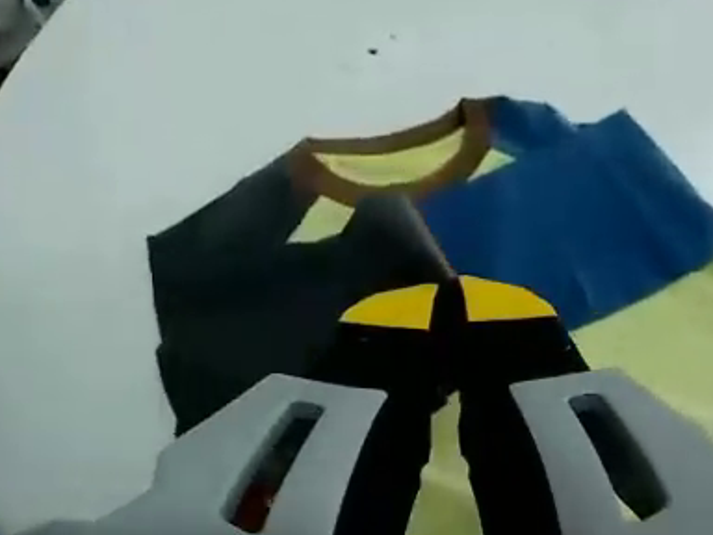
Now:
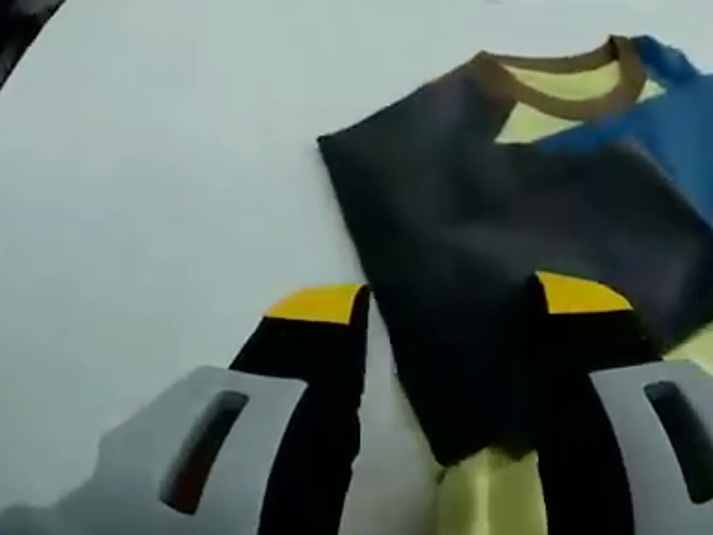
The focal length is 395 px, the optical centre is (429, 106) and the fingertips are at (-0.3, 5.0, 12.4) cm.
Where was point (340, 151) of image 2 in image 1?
[157, 255]
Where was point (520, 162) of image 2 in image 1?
[314, 264]
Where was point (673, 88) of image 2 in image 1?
[526, 153]
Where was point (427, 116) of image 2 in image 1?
[217, 222]
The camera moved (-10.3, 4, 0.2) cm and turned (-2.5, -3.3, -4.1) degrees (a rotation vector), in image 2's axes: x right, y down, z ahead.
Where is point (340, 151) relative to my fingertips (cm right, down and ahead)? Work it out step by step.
In image 1: (157, 255)
Lens distortion: too large to triangulate
Depth by eye ~ 18.2 cm
Right of the camera = (x - centre x) * depth / focal length = (340 - 429) * 18.2 / 395 = -4.1 cm
Down from the camera = (y - centre y) * depth / focal length = (151 - 106) * 18.2 / 395 = 2.1 cm
From the fingertips = (right, down, depth) - fingertips = (-4.1, 2.1, 18.2) - (-0.3, 5.0, 12.4) = (-3.8, -2.9, 5.8) cm
Between the fingers? no
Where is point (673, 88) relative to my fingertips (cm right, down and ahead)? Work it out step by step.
In image 1: (526, 153)
Lens distortion: too large to triangulate
Depth by eye ~ 25.3 cm
Right of the camera ~ 18.1 cm
Down from the camera ~ -1.4 cm
From the fingertips = (right, down, depth) - fingertips = (18.1, -1.4, 25.3) - (-0.3, 5.0, 12.4) = (18.4, -6.4, 12.9) cm
Between the fingers? no
